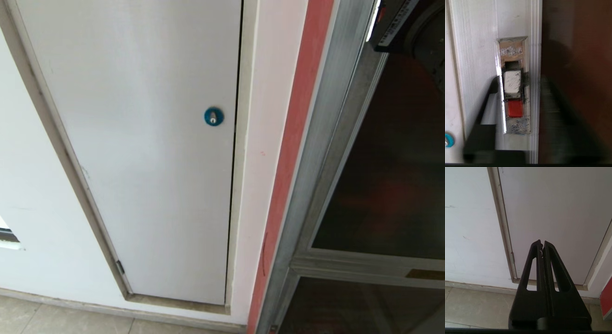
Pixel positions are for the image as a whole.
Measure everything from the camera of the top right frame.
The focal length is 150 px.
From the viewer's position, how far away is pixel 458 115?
390 millimetres

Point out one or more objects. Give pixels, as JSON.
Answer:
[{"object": "latch", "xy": [515, 99]}]

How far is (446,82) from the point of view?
364 millimetres

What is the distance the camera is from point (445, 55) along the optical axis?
0.34 m

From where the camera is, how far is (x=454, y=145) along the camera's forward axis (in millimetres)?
420

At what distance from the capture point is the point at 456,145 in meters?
0.42

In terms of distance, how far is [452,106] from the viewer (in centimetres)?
38.4

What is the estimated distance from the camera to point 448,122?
39.8cm
